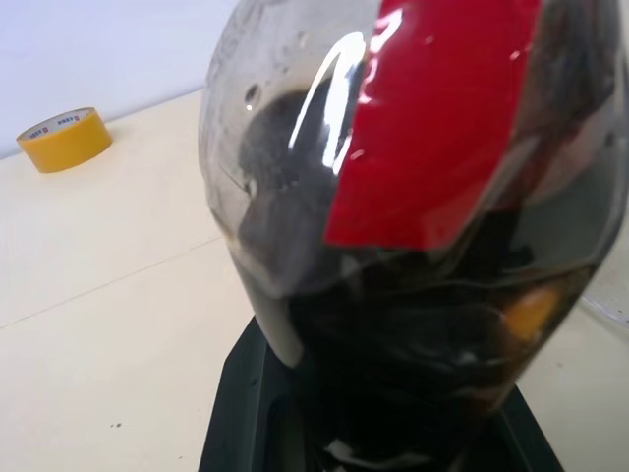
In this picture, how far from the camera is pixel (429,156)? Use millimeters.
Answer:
64 mm
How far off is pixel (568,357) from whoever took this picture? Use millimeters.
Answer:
134 mm
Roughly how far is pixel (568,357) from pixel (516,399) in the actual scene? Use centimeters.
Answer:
9 cm
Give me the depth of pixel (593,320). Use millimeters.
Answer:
143 mm
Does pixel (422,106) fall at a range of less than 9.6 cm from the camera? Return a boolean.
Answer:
true
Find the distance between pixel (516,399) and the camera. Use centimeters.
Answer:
6 cm
